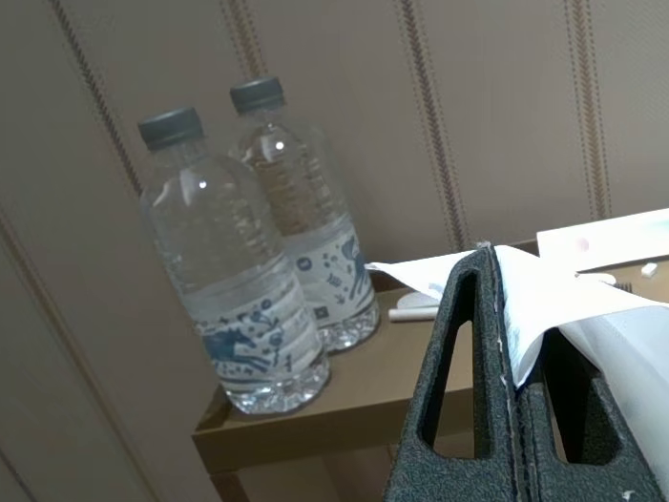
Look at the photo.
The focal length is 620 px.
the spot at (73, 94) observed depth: 52.4 centimeters.
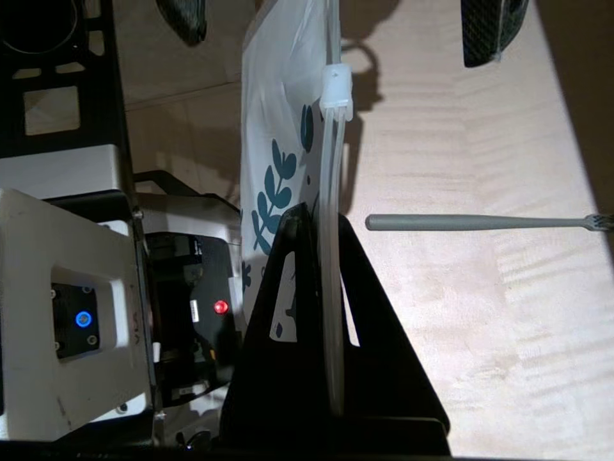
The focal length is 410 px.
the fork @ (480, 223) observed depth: 29.2 centimeters.
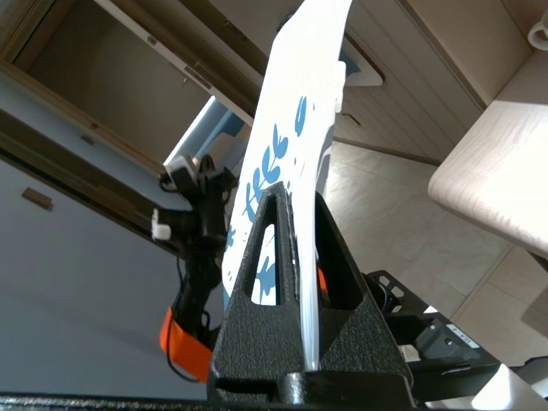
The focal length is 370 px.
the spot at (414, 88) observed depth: 125.2 centimeters.
